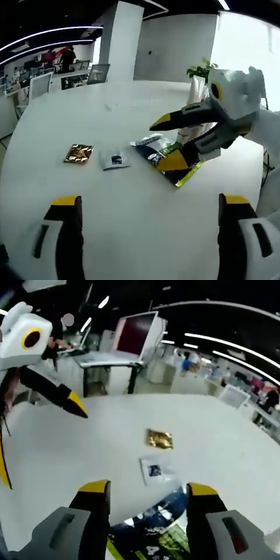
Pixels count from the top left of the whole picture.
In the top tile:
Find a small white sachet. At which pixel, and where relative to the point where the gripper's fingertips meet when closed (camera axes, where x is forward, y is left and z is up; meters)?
[115,159], offset (0.138, 0.063, 0.009)

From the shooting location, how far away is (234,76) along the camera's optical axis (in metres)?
0.097

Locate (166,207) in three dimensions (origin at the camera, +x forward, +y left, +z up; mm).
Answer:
(181, -41, -114)

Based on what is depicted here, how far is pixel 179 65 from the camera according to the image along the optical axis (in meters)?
2.381

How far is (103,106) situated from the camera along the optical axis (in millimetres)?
501

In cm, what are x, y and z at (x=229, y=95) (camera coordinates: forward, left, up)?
(10.8, -10.2, 5.3)

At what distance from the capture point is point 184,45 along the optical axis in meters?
2.060

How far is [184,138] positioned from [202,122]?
112 mm

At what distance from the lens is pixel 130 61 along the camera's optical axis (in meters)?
2.555

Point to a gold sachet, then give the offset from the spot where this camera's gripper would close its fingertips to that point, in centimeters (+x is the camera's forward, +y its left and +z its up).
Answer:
(78, 153), offset (14.0, 15.5, 1.9)

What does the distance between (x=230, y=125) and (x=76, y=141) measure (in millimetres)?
340

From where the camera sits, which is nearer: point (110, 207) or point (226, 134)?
point (226, 134)

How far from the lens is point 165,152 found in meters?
0.291

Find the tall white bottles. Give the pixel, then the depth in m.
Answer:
(197, 91), 0.235 m

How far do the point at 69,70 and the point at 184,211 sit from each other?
345.4 cm

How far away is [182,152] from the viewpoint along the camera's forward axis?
15.9cm

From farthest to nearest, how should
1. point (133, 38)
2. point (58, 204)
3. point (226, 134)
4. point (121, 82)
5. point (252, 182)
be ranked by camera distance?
point (133, 38) > point (121, 82) > point (252, 182) > point (226, 134) > point (58, 204)

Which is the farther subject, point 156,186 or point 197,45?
point 197,45

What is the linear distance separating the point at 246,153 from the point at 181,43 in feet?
9.633

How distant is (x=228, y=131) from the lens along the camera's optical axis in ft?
0.449

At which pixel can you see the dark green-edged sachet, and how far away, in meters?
(176,176), 0.232 meters

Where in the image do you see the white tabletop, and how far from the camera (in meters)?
(138, 222), 0.159 meters
